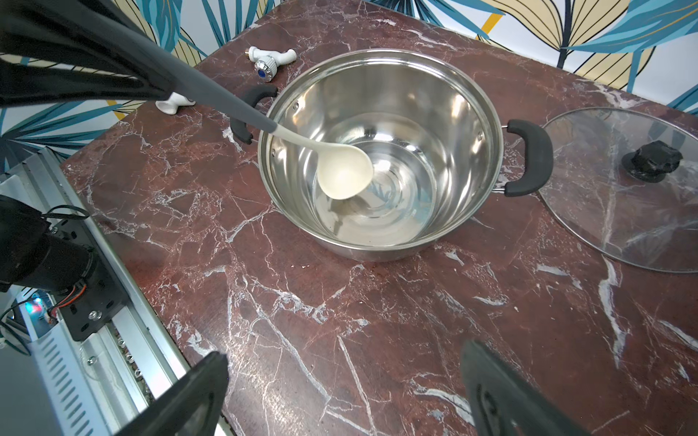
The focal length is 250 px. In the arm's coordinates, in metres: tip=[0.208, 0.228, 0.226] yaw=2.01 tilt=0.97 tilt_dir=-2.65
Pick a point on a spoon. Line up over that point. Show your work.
Spoon: pixel (343, 169)
Where the gripper would land: (359, 357)
Error right in the image ≈ -0.014 m
Error up in the image ≈ 0.207 m
Image right, in the arm's axes = (cos(yaw), sin(yaw)) = (cos(2.01), sin(2.01)) = (-0.425, 0.905)
Image up, in the arm's axes = (-sin(yaw), cos(yaw)) = (-0.905, -0.425)
Move = error right · image right + error up · image up = -0.014 · (-0.425, 0.905) + 0.207 · (-0.905, -0.425) = (-0.181, -0.101) m
Goal = tip + move = (0.208, 0.228) + (-0.181, -0.101) = (0.027, 0.127) m
Distance to move = √((-0.181)² + (-0.101)²) = 0.207 m
Lined up before the move (within 0.02 m)? 0.207 ≥ 0.02, so no
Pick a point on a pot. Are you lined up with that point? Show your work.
Pot: pixel (434, 113)
Where the gripper would land: (359, 357)
Error right in the image ≈ 0.109 m
Error up in the image ≈ 0.265 m
Image right, in the arm's axes = (cos(yaw), sin(yaw)) = (cos(2.01), sin(2.01)) = (-0.425, 0.905)
Image up, in the arm's axes = (-sin(yaw), cos(yaw)) = (-0.905, -0.425)
Move = error right · image right + error up · image up = 0.109 · (-0.425, 0.905) + 0.265 · (-0.905, -0.425) = (-0.286, -0.014) m
Goal = tip + move = (0.208, 0.228) + (-0.286, -0.014) = (-0.078, 0.214) m
Distance to move = √((-0.286)² + (-0.014)²) = 0.286 m
Lined up (within 0.02 m)? 0.286 ≥ 0.02, so no
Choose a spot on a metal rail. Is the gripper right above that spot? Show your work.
Metal rail: pixel (136, 314)
Where the gripper would land: (359, 357)
Error right in the image ≈ -0.299 m
Error up in the image ≈ 0.045 m
Image right, in the arm's axes = (cos(yaw), sin(yaw)) = (cos(2.01), sin(2.01)) = (-0.425, 0.905)
Image up, in the arm's axes = (-sin(yaw), cos(yaw)) = (-0.905, -0.425)
Move = error right · image right + error up · image up = -0.299 · (-0.425, 0.905) + 0.045 · (-0.905, -0.425) = (0.086, -0.290) m
Goal = tip + move = (0.208, 0.228) + (0.086, -0.290) = (0.294, -0.062) m
Distance to move = √(0.086² + (-0.290)²) = 0.302 m
Lined up (within 0.02 m)? 0.302 ≥ 0.02, so no
